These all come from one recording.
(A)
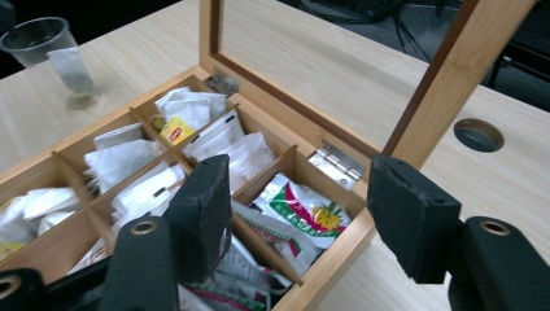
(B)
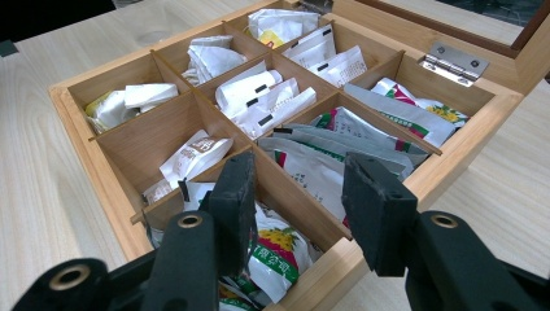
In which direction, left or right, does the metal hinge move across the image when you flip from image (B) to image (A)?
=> Left.
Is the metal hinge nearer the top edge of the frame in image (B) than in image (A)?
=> Yes.
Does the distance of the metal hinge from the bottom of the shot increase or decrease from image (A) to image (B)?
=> Increase.
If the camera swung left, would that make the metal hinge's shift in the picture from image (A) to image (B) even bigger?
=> Yes.
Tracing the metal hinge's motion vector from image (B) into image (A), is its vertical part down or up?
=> Down.
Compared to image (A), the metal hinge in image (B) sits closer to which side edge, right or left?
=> Right.
